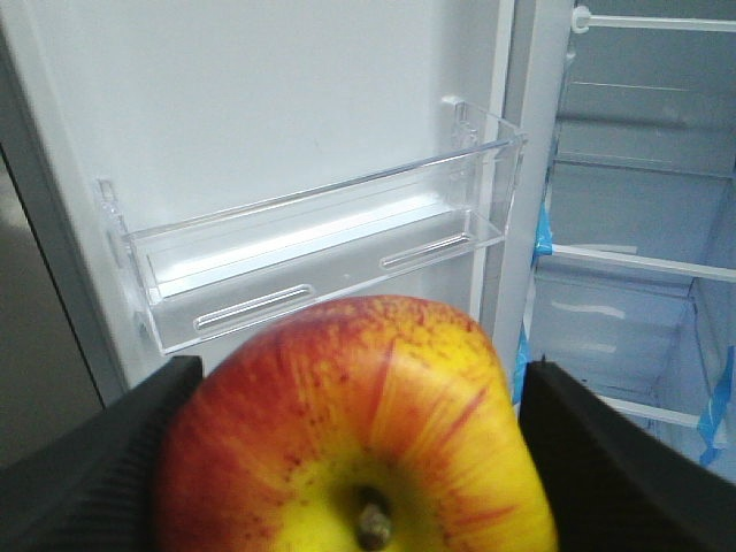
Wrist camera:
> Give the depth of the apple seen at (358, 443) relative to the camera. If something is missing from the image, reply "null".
3.4 inches
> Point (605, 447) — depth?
3.4 inches
